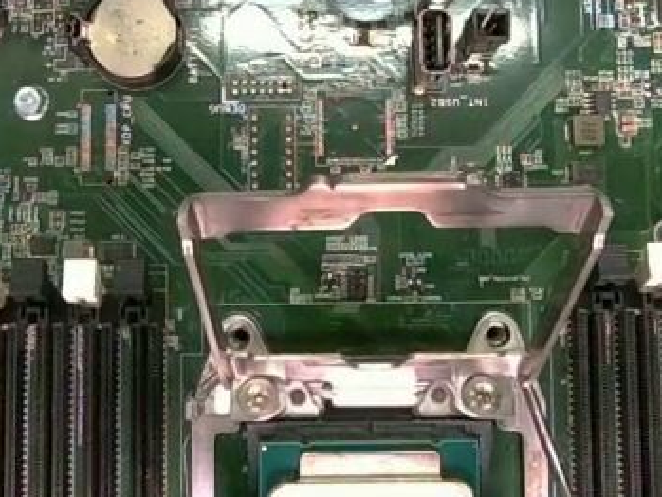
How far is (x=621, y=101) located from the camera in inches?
6.59

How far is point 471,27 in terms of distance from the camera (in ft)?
0.524

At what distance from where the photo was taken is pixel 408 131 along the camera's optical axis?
166mm

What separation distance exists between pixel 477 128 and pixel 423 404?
0.061m

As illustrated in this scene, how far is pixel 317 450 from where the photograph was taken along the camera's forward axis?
0.154 metres

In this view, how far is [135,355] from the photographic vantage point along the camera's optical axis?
0.529 ft

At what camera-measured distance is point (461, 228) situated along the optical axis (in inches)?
6.53

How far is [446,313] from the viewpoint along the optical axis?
0.540 feet

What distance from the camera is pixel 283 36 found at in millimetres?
167

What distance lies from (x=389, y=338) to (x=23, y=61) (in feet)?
0.338

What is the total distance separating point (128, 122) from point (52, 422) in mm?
67

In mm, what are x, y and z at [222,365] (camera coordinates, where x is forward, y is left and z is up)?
(162, 23, -25)

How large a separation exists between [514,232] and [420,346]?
0.033 m

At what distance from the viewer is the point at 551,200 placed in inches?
6.50

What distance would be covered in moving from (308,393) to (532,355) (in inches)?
1.93

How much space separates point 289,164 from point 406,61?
0.035 metres

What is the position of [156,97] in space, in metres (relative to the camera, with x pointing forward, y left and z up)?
(0.166, 0.039, 0.034)

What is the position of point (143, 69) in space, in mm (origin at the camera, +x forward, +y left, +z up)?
(160, 41, 39)
